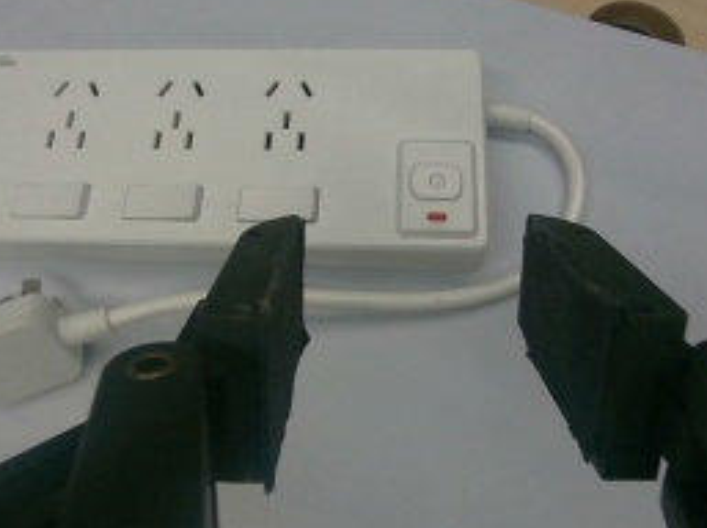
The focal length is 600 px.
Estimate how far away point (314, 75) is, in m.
0.238
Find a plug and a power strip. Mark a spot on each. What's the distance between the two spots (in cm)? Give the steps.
Plug: pixel (12, 358), depth: about 20.4 cm
Power strip: pixel (130, 152), depth: about 23.0 cm
Difference across the image: about 8.0 cm
Depth difference = 23.0 - 20.4 = 2.6 cm
Distance = sqrt(difference across the image^2 + depth difference^2) = sqrt(8.0^2 + 2.6^2) = 8.4 cm
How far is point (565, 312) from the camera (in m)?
0.086
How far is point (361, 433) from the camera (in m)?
0.213
